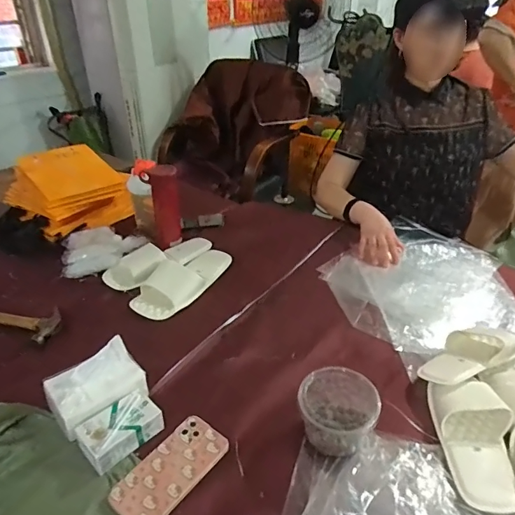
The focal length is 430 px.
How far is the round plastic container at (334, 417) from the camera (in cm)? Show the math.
Edges: (338, 366), (338, 456)
Actual size across the line of sight ≈ 13.6 cm
Size in the image = 456 − 366 = 90 px
Depth = focal length × actual size / size in the image = 430 × 13.6 / 90 = 65.0 cm
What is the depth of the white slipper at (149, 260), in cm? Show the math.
Edges: (106, 285), (203, 238)
Actual size across the line of sight ≈ 25.9 cm
Size in the image = √((203 − 106)² + (285 − 238)²) = 108 px
Depth = focal length × actual size / size in the image = 430 × 25.9 / 108 = 103.1 cm
